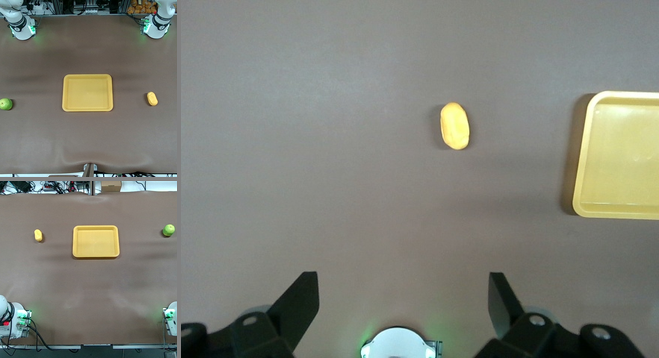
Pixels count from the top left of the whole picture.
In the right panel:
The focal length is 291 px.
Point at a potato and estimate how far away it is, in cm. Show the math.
Location: (454, 126)
Edges: (452, 102), (457, 150)
Size in pixels = sqrt((457 - 452)^2 + (150 - 102)^2) = 48 px
Actual size ≈ 9.1 cm
Depth = focal length * actual size / size in pixels = 291 * 9.1 / 48 = 55.2 cm
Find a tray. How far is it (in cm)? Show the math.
Location: (622, 165)
Edges: (615, 216), (619, 91)
Size in pixels = sqrt((619 - 615)^2 + (216 - 91)^2) = 125 px
Actual size ≈ 25.8 cm
Depth = focal length * actual size / size in pixels = 291 * 25.8 / 125 = 60.1 cm
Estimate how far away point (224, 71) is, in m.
0.589
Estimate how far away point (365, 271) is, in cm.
67.8
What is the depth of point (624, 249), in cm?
64.9
